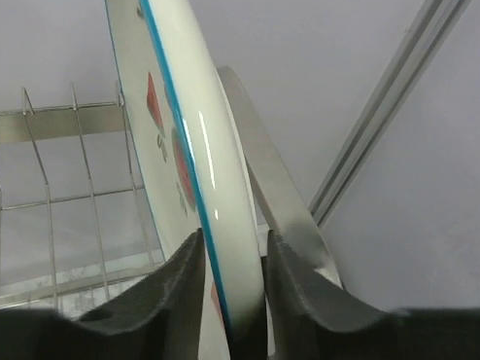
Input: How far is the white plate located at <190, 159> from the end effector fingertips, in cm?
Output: 4.9
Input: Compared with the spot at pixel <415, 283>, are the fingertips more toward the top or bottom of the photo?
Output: top
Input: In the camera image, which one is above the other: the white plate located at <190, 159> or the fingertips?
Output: the white plate located at <190, 159>
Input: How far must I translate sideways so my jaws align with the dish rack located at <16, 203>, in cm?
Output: left by 24.8
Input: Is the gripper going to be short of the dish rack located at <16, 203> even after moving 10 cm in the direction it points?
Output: yes
